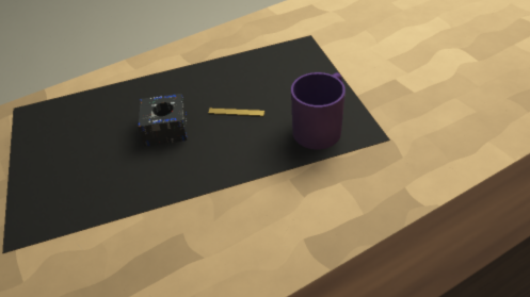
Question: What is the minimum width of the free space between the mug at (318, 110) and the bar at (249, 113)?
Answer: 5 cm

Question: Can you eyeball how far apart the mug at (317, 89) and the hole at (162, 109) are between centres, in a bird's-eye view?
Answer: 23 cm

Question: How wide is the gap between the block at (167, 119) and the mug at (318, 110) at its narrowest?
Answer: 16 cm

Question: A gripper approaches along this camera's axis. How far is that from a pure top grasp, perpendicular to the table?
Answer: 43 deg

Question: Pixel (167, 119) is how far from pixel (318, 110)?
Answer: 22 cm

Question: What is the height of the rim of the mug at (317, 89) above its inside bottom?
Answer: 8 cm

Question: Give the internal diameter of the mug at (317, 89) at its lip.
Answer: 7 cm

